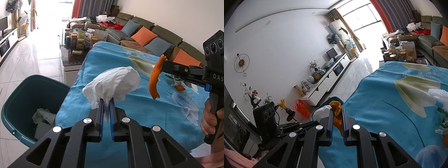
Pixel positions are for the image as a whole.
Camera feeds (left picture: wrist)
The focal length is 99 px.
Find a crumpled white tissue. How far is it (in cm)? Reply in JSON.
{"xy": [114, 83], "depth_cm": 12.4}
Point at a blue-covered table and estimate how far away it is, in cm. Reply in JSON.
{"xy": [137, 109], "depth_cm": 17.7}
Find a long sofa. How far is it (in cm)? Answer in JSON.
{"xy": [165, 34], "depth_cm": 153.7}
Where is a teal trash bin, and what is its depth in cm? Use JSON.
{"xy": [24, 91], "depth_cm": 22.2}
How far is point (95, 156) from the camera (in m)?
0.10
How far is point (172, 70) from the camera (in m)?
0.13
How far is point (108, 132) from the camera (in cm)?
13.0
